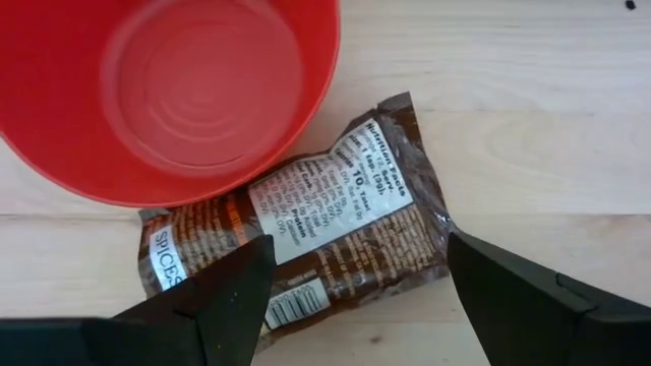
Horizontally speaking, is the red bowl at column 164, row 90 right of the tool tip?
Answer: No
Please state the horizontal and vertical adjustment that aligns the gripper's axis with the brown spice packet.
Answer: 0.3 cm left, 0.8 cm up
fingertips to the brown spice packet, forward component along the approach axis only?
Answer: 1.6 cm
